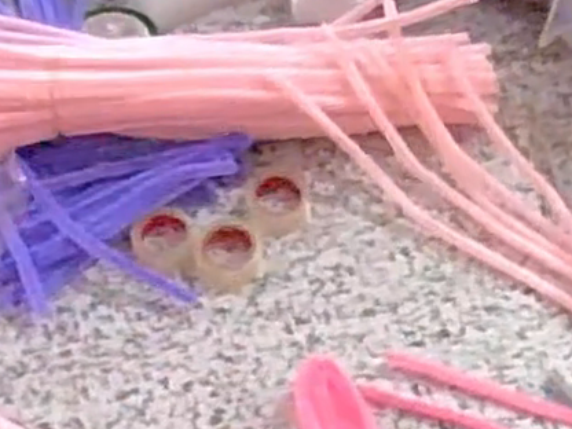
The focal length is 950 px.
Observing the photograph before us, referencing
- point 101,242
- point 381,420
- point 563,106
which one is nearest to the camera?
point 381,420

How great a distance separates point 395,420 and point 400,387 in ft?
0.06

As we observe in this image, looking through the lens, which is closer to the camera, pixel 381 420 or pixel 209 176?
pixel 381 420

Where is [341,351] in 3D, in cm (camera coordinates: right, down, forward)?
(2.9, 6.9, 48.5)

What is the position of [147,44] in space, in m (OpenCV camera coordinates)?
(-0.076, -0.094, 0.528)

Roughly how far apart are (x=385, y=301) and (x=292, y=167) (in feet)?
0.34

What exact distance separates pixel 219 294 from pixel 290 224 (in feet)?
0.19

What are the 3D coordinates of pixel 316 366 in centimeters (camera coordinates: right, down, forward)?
(1.5, 7.2, 45.9)

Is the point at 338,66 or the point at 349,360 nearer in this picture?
the point at 349,360

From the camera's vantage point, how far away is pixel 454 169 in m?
0.53

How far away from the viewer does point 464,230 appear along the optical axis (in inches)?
20.62

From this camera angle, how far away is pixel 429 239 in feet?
1.71

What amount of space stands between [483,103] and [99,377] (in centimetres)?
25.1

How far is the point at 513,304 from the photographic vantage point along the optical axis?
499mm

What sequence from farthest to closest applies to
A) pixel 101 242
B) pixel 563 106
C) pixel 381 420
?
1. pixel 563 106
2. pixel 101 242
3. pixel 381 420

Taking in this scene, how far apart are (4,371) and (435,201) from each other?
0.24 m

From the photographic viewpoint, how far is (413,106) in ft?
1.75

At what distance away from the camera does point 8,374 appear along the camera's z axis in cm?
47.9

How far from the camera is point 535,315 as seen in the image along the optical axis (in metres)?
0.49

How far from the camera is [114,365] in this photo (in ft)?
1.59

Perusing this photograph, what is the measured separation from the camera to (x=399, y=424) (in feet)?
1.51

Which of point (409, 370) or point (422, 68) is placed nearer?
point (409, 370)

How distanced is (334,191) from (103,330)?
146 millimetres
